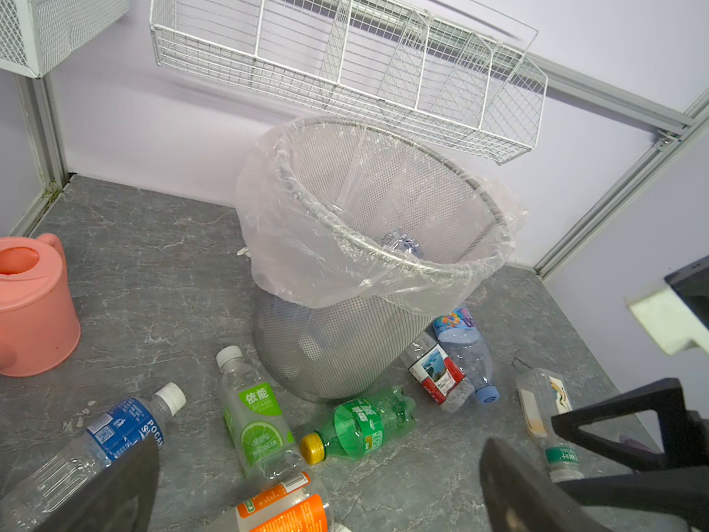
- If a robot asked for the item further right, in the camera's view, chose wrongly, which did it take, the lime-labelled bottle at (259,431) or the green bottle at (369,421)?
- The lime-labelled bottle.
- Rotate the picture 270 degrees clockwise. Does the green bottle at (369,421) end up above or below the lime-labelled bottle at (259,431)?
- Above.
